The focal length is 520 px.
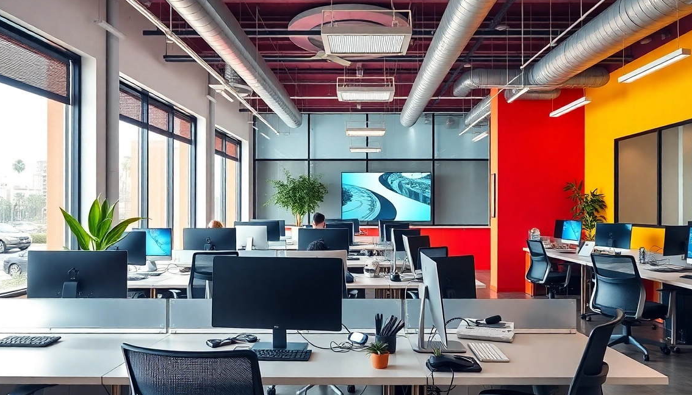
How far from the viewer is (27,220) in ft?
17.3

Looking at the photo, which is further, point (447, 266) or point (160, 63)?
point (160, 63)

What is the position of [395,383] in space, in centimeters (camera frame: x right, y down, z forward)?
(22, 81, 223)

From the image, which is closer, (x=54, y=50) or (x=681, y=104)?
(x=54, y=50)

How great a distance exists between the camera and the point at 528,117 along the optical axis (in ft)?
30.7

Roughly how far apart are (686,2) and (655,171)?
3754 millimetres

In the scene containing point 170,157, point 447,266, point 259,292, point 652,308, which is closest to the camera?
point 259,292

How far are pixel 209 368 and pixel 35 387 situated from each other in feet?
3.61

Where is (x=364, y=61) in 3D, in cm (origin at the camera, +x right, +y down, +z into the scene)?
(34, -253, 971)

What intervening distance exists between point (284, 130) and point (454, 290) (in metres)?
10.1

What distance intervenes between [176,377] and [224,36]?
4.72 metres

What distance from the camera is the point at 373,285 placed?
4840 millimetres

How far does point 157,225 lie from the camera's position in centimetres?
855

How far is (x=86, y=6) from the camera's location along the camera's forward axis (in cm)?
577

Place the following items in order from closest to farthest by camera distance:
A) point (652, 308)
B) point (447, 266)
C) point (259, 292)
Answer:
point (259, 292), point (447, 266), point (652, 308)

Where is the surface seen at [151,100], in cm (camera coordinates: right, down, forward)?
(-296, -148, 801)

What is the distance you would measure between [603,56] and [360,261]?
388 centimetres

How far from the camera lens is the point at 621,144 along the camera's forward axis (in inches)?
328

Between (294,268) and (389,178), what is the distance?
416 inches

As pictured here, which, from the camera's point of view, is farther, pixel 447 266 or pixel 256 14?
pixel 256 14

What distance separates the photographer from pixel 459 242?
41.2ft

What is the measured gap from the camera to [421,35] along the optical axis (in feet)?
23.8

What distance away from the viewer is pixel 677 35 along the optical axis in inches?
278
